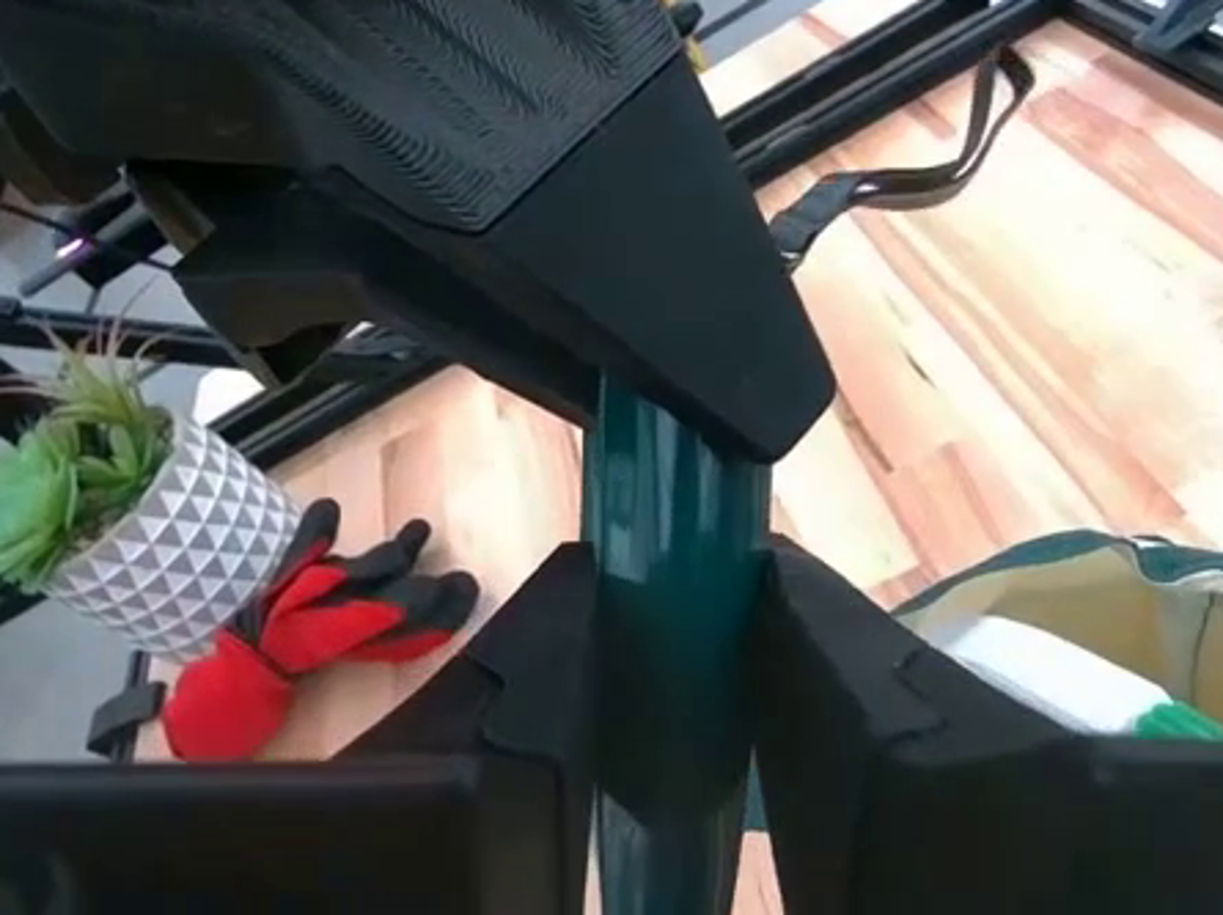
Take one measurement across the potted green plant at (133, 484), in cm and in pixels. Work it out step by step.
True size ≈ 12.5 cm
Opposite edges: (31, 590), (193, 422)
Size in pixels = √((193 − 31)² + (590 − 422)²) = 233 px
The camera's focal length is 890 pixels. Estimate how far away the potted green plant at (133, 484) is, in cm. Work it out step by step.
Depth = focal length × true size / size in pixels = 890 × 12.5 / 233 = 47.7 cm
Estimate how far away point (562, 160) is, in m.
0.083
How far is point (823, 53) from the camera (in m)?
0.647
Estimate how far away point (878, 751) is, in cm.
6.2
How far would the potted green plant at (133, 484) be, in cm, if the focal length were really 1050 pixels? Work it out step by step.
Depth = focal length × true size / size in pixels = 1050 × 12.5 / 233 = 56.3 cm
